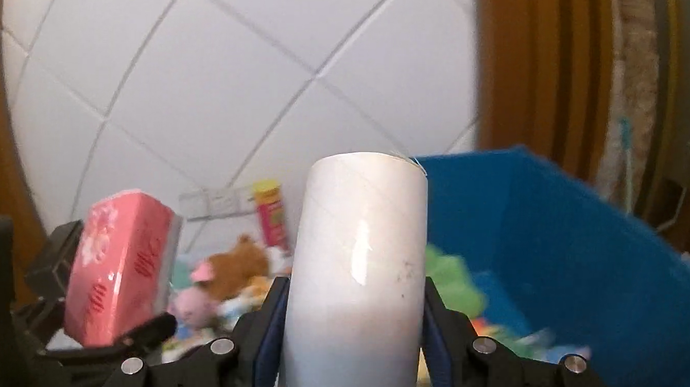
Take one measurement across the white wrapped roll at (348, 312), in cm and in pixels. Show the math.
True span: about 4.5 cm
Edge pixels: (286, 306), (423, 321)
Span in the image = sqrt((423 - 286)^2 + (321 - 306)^2) = 138 px
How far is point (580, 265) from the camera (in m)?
0.41
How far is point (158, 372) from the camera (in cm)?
6.6
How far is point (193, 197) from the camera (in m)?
0.81
